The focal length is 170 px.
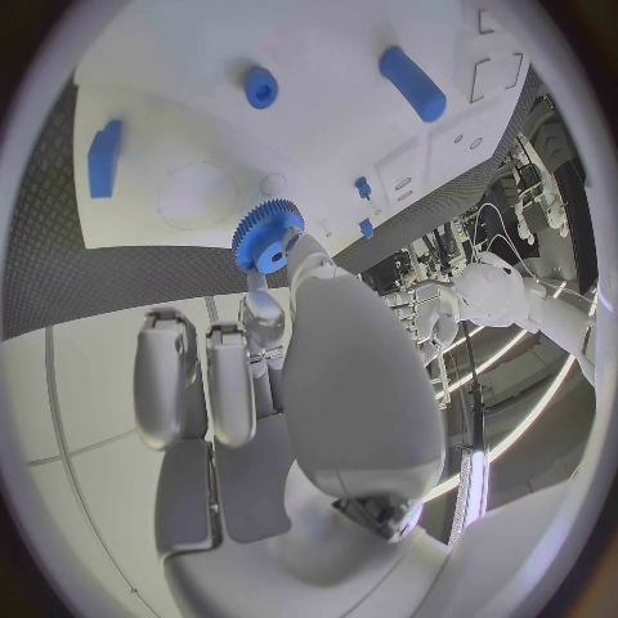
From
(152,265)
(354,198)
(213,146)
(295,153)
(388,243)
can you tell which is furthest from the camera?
(388,243)

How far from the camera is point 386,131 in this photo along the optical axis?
0.11 meters

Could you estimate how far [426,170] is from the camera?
171 millimetres

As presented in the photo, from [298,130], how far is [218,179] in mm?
64

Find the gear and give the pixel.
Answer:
(267, 236)

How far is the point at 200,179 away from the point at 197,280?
16.0 cm

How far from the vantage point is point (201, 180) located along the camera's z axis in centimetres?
10.0

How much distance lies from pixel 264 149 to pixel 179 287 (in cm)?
20.6

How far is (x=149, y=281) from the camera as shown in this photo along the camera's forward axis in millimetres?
168

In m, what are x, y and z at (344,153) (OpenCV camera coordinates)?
(0.037, -0.111, 0.130)

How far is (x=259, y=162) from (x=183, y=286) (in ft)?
0.64

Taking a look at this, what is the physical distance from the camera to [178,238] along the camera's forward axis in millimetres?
138

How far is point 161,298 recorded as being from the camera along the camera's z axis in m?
0.21

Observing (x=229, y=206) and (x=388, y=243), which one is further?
(x=388, y=243)

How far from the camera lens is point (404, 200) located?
23.6 cm

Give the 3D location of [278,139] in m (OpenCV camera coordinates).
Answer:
(-0.017, -0.095, 0.099)

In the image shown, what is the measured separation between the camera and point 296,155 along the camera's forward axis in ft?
0.38

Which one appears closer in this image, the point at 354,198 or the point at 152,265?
the point at 152,265
